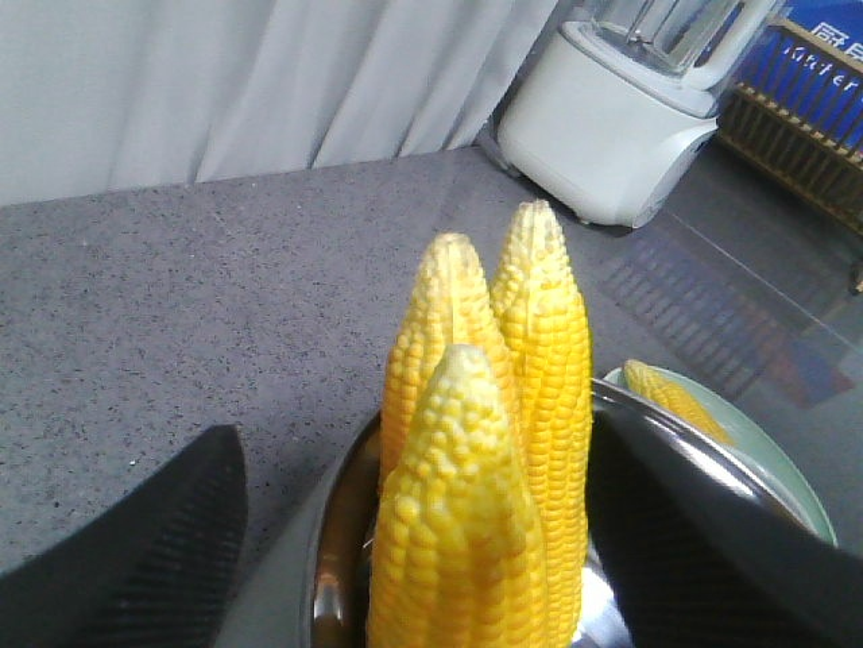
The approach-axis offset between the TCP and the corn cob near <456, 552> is 0.4 in.
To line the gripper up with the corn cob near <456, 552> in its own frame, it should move 0.4 in to the right and 1.2 in down.
